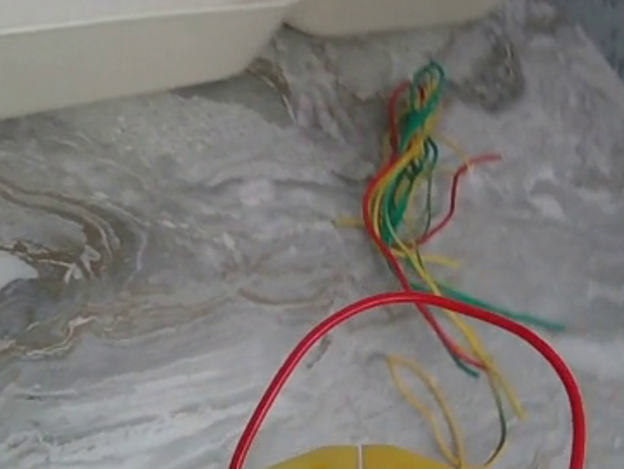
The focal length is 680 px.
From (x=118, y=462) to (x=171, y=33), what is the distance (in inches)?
7.30

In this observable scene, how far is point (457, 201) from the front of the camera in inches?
17.45

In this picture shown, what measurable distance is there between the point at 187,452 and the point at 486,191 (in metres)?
0.27

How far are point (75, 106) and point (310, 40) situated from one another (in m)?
0.17

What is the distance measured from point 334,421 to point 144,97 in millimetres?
195

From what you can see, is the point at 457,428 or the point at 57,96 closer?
the point at 57,96

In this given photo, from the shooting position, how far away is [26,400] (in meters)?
0.27

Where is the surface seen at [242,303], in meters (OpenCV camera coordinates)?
(-0.033, 0.034, 0.333)

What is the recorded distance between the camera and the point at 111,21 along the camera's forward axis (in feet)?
0.91

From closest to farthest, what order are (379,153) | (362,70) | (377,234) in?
(377,234)
(379,153)
(362,70)

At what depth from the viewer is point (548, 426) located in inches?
15.21

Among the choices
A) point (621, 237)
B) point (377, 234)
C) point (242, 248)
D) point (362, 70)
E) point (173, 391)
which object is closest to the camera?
point (173, 391)

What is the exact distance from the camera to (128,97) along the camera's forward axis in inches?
14.22

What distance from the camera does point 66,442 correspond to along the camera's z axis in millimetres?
268

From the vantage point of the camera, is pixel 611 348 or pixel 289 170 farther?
pixel 611 348

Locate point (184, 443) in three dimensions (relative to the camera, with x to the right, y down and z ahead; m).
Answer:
(-0.054, 0.088, 0.289)

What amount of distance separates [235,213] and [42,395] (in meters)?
0.13

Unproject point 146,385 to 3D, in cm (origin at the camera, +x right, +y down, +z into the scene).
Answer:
(-7.0, 6.4, 29.3)

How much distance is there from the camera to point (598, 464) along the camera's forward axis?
39.0 cm

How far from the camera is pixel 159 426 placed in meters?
0.29

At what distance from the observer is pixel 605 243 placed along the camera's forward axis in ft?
1.64

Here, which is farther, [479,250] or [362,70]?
[362,70]

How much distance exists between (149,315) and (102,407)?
0.150ft
